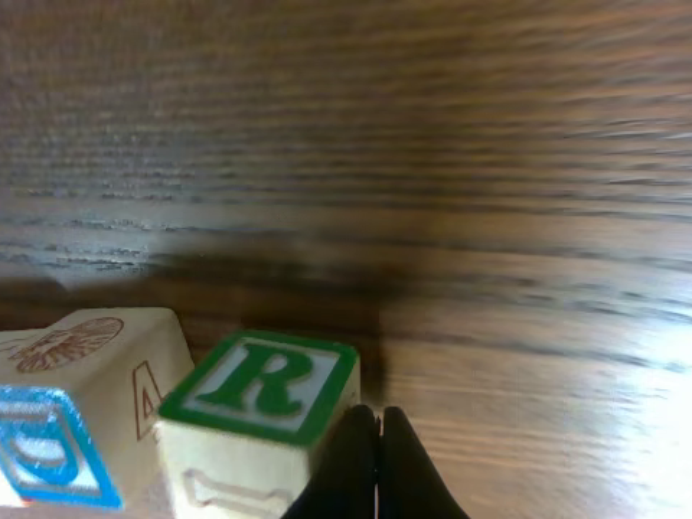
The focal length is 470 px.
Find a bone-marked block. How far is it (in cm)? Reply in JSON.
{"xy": [253, 411], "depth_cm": 8.1}
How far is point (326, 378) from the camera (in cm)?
8.8
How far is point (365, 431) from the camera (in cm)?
8.0
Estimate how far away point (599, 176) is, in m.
0.07
